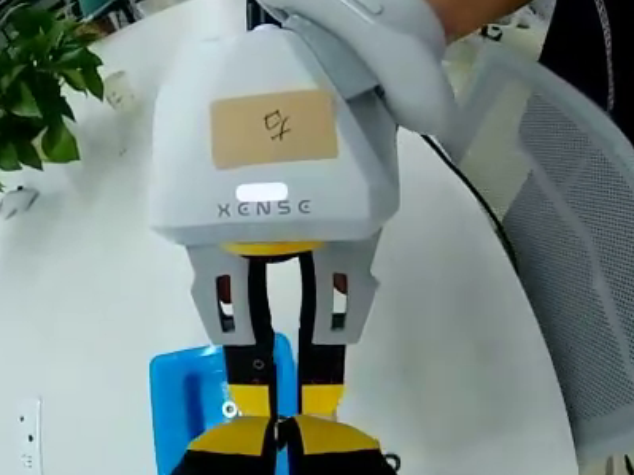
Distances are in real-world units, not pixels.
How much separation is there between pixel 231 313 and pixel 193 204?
9.3 cm

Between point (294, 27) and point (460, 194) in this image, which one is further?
point (460, 194)

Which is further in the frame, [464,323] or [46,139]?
[46,139]

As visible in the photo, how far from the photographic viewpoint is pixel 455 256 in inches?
12.88

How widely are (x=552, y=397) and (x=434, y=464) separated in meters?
0.13

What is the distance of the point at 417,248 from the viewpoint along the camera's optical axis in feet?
1.11

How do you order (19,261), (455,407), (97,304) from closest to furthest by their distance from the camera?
(455,407)
(97,304)
(19,261)

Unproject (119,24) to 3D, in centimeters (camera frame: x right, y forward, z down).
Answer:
(-103.3, 134.5, -121.6)

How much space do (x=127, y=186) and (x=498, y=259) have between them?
51.0cm

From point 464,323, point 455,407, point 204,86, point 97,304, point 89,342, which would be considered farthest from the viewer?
point 97,304

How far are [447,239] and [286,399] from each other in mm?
228

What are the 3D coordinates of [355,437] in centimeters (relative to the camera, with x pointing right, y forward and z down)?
(1.2, 8.4, 5.7)

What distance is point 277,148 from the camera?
0.07 m

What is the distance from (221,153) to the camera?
65mm

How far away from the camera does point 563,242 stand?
0.980 ft

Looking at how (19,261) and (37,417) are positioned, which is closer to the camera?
(37,417)

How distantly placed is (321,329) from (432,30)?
0.12 metres

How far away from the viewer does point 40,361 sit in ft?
0.99

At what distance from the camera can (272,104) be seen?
0.07 meters

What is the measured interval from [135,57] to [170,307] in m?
0.89

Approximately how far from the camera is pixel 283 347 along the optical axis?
9.78 inches

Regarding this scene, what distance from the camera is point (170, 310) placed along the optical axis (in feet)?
1.08

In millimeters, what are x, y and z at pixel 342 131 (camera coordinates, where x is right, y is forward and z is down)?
(6, 68, -22)
